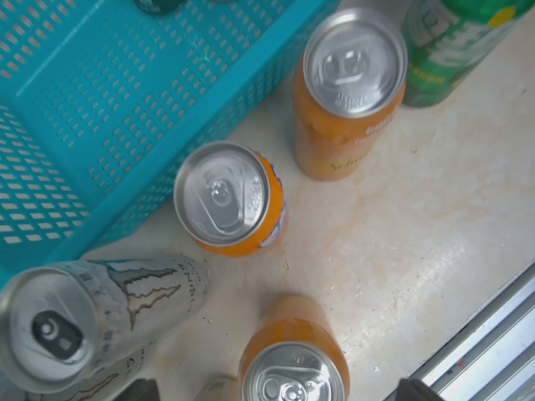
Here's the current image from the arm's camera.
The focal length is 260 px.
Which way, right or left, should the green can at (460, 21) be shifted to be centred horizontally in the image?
left
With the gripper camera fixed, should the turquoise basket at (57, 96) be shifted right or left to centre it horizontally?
right
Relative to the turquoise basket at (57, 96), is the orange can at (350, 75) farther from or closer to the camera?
closer
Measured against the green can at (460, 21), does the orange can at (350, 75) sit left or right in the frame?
left
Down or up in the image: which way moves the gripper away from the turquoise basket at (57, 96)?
down
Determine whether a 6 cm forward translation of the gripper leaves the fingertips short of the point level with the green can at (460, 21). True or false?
true
